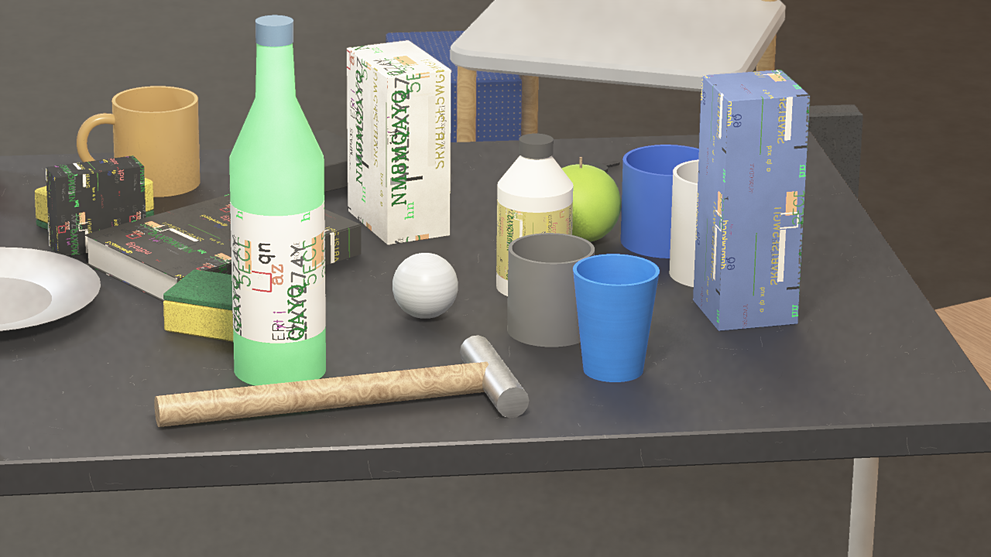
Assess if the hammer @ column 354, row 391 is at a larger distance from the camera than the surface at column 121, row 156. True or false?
False.
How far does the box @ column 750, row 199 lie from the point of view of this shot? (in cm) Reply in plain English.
Roughly 249 cm from the viewpoint.
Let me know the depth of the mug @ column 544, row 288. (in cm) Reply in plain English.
Approximately 247 cm.
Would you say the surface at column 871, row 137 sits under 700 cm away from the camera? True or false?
True.
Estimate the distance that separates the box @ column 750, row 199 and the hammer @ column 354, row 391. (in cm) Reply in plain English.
Approximately 39 cm.
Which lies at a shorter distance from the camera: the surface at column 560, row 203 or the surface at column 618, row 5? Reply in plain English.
The surface at column 560, row 203 is closest.
